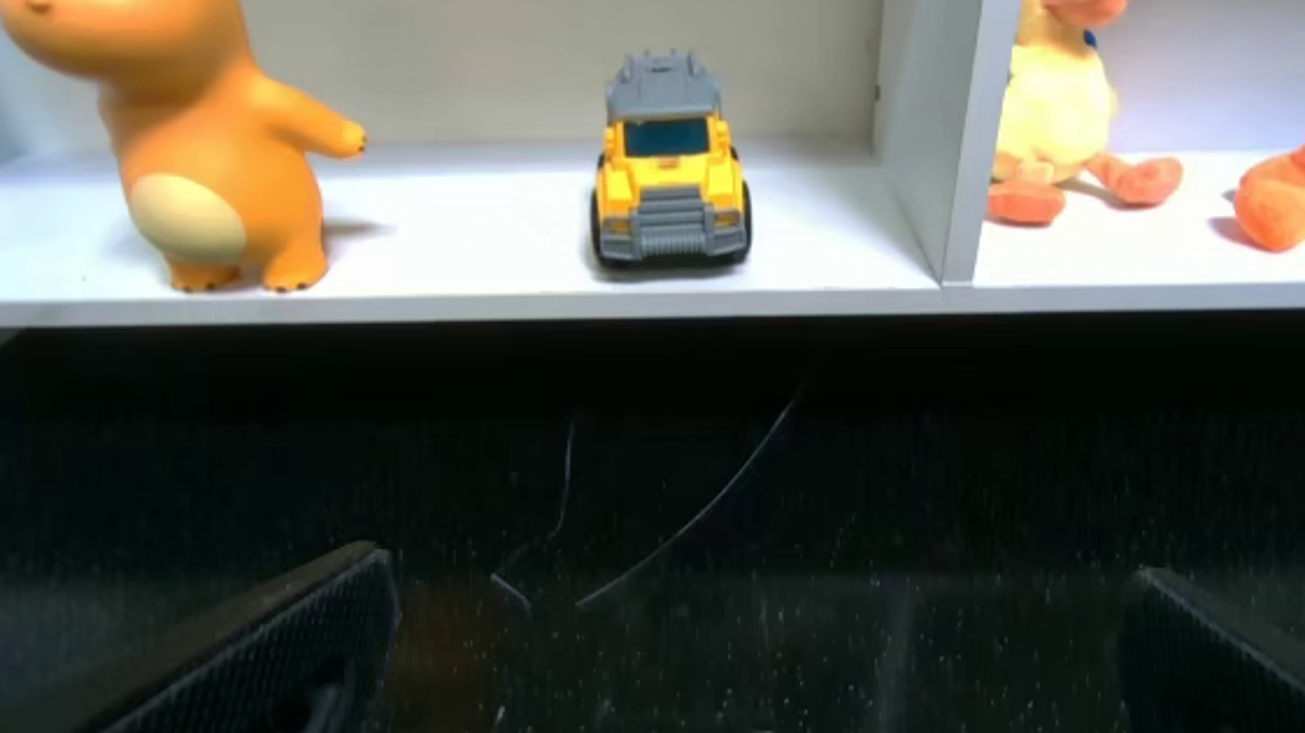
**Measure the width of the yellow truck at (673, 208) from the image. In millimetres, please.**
The span of the yellow truck at (673, 208) from edge to edge is 53 millimetres.

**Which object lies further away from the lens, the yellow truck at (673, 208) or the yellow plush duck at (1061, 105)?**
Depth comparison of the yellow truck at (673, 208) and the yellow plush duck at (1061, 105): the farther is the yellow plush duck.

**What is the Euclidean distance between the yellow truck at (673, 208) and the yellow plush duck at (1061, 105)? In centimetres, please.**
The segment joining the yellow truck at (673, 208) and the yellow plush duck at (1061, 105) has a length of 18.7 centimetres.

